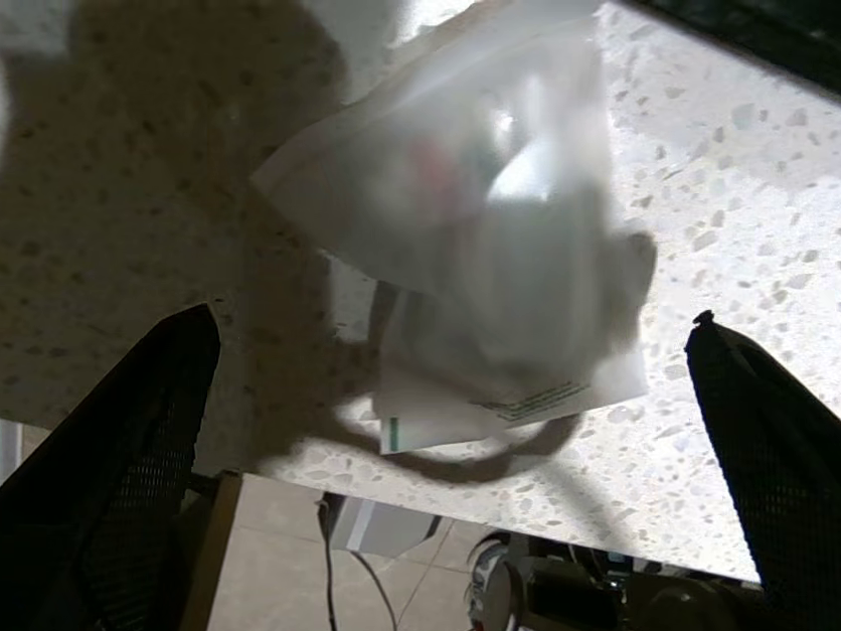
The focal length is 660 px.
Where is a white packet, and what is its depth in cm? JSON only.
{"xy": [443, 182], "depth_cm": 12.3}
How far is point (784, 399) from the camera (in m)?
0.103
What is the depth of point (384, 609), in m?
1.508
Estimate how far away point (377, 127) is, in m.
0.119
